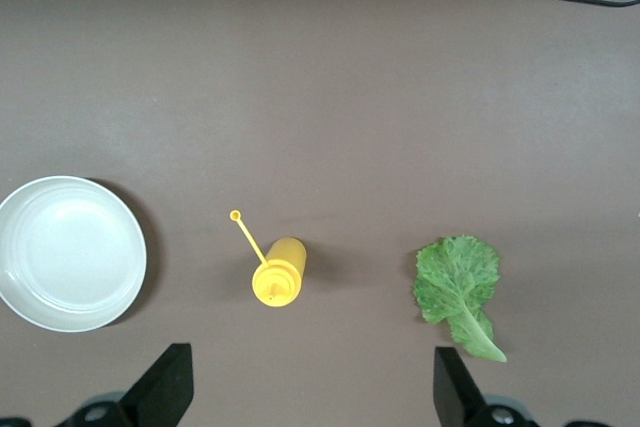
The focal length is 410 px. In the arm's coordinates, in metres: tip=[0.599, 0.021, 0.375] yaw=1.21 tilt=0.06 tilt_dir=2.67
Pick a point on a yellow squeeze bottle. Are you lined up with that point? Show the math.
Yellow squeeze bottle: at (275, 283)
Spot straight below the gripper: (331, 234)
Offset right in the picture: about -0.051 m
Offset up in the picture: about -0.027 m
Picture right, in the arm's axes = (cos(yaw), sin(yaw)) = (cos(1.21), sin(1.21)) = (0.353, 0.936)
Picture up, in the arm's axes = (-sin(yaw), cos(yaw)) = (-0.936, 0.353)
Move = offset right * picture right + offset up * picture up = -0.051 * (0.353, 0.936) + (-0.027) * (-0.936, 0.353) = (0.007, -0.057) m
New position = tip + move = (0.599, 0.021) + (0.007, -0.057) = (0.606, -0.036) m
Distance to move = sqrt(0.007^2 + (-0.057)^2) = 0.057 m
Lined up (within 0.02 m)? 0.057 >= 0.02, so no
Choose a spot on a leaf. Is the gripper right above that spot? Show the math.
Leaf: at (459, 275)
Spot straight below the gripper: (331, 234)
Offset right in the picture: about 0.161 m
Offset up in the picture: about -0.054 m
Picture right, in the arm's axes = (cos(yaw), sin(yaw)) = (cos(1.21), sin(1.21)) = (0.353, 0.936)
Picture up, in the arm's axes = (-sin(yaw), cos(yaw)) = (-0.936, 0.353)
Move = offset right * picture right + offset up * picture up = 0.161 * (0.353, 0.936) + (-0.054) * (-0.936, 0.353) = (0.107, 0.132) m
New position = tip + move = (0.599, 0.021) + (0.107, 0.132) = (0.706, 0.153) m
Distance to move = sqrt(0.107^2 + 0.132^2) = 0.170 m
Lined up (within 0.02 m)? 0.170 >= 0.02, so no
